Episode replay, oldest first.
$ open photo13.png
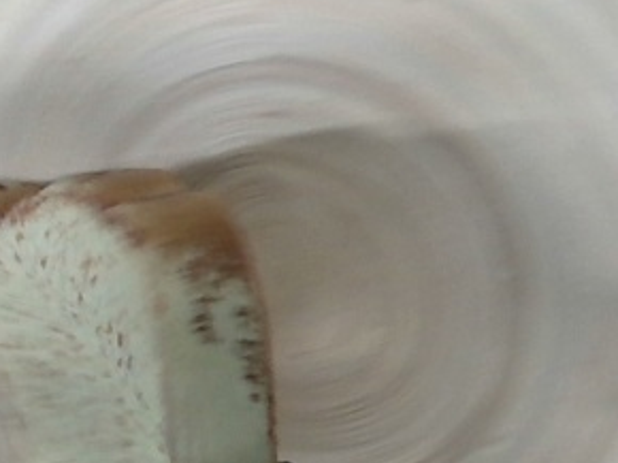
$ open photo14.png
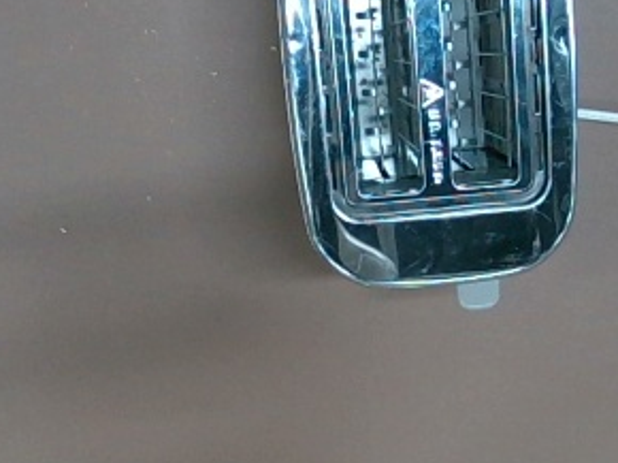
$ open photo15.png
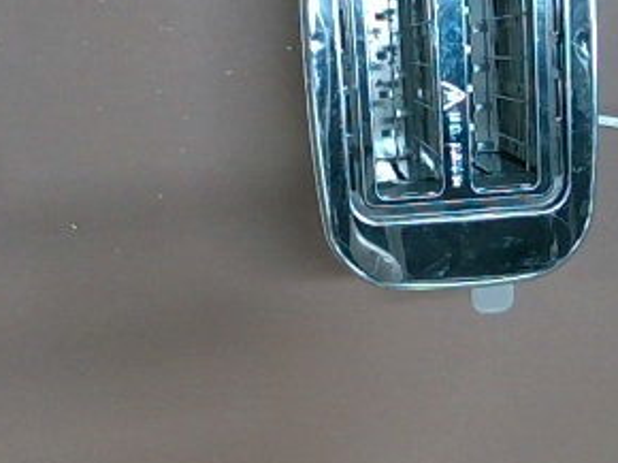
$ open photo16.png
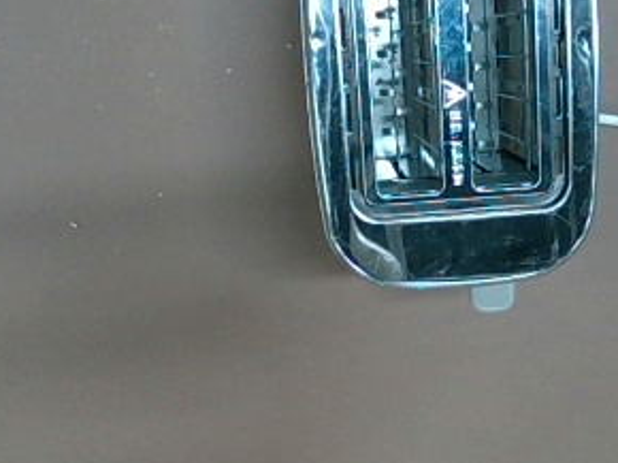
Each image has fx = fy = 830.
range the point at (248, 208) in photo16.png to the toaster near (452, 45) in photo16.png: 25.3 cm
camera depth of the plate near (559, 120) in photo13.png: 20.1 cm
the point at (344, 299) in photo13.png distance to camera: 22.9 cm
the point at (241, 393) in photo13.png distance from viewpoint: 12.6 cm
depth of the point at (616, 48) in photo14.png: 61.1 cm
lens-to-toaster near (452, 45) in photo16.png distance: 43.7 cm
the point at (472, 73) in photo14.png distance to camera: 53.8 cm
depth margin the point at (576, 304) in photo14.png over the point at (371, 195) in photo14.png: 18.9 cm
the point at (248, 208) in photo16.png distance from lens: 64.2 cm
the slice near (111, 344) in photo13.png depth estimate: 15.0 cm
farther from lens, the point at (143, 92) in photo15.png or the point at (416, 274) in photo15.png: The point at (143, 92) in photo15.png
